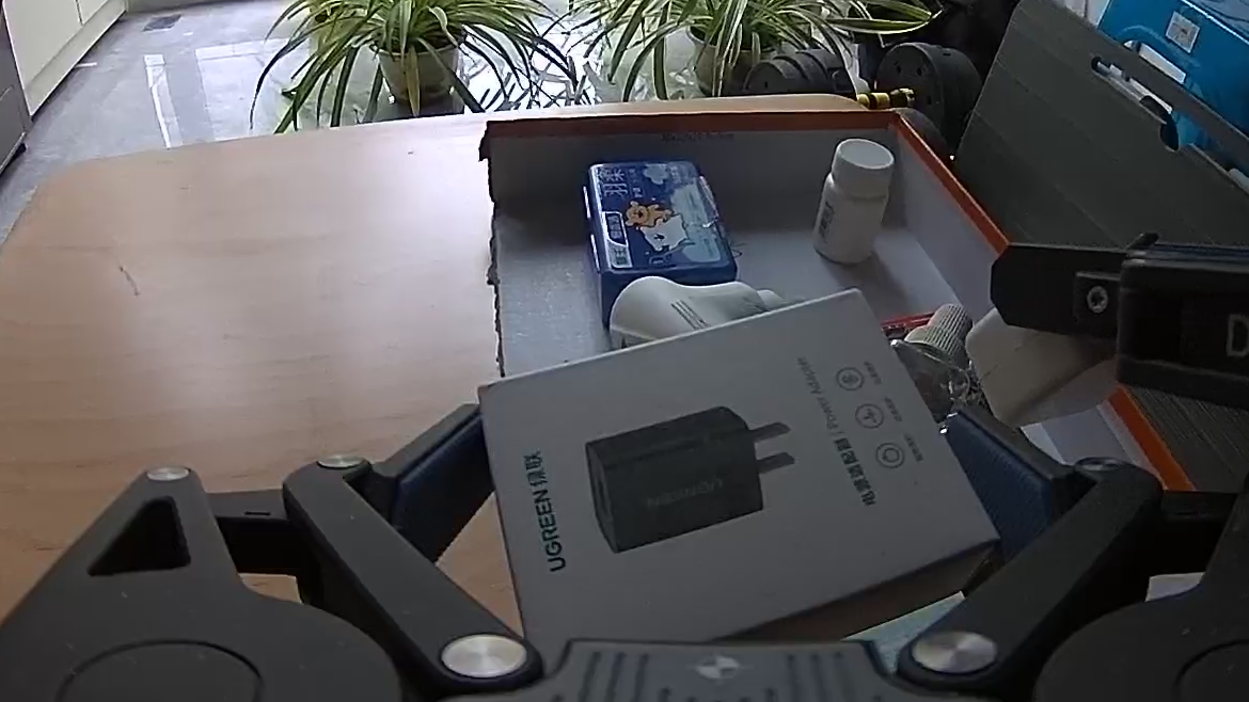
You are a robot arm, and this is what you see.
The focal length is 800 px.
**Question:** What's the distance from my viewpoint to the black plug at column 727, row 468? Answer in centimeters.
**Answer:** The black plug at column 727, row 468 sits about 12.2cm away.

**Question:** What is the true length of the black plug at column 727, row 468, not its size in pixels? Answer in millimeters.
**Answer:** Best guess, 27mm.

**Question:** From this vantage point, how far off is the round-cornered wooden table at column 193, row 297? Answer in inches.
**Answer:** It's roughly 12.8in from the lens.

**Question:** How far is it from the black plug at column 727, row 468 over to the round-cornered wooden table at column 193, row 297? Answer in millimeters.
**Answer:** It's about 330mm.

